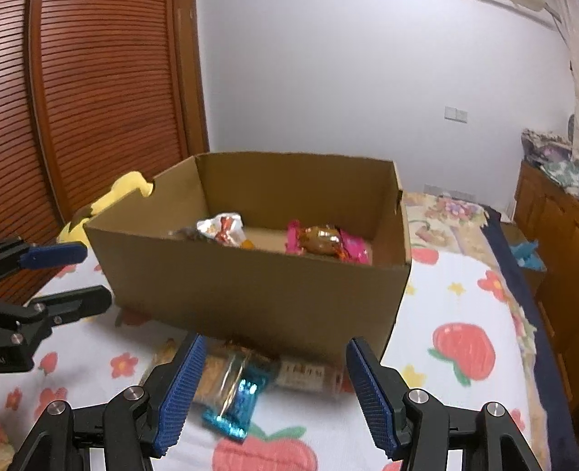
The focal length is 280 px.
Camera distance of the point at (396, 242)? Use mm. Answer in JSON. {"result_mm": 213}
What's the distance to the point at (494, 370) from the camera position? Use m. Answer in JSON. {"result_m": 0.200}
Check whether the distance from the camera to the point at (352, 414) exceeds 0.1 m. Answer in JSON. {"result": true}
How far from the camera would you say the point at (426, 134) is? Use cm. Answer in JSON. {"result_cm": 171.1}
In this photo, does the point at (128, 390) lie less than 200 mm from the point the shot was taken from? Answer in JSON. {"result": true}
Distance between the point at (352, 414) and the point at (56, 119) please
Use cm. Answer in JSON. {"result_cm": 103.6}
